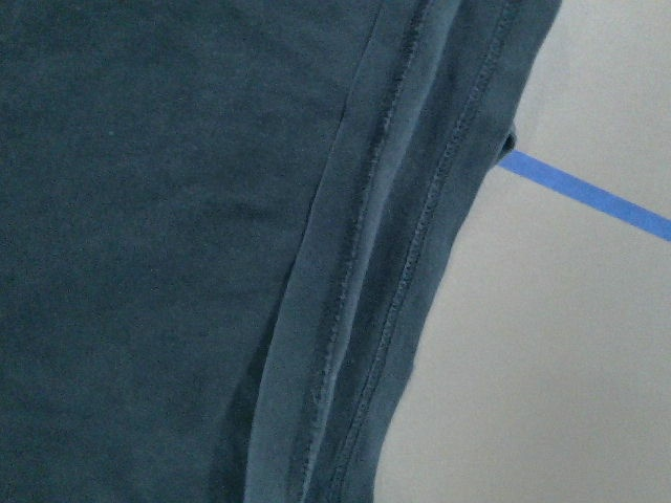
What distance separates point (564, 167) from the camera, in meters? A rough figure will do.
0.22
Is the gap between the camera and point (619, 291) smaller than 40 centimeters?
yes
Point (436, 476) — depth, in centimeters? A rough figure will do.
21
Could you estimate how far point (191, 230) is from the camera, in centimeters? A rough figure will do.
17
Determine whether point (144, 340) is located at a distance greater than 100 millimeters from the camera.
yes
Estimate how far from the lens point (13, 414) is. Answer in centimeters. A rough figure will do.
16
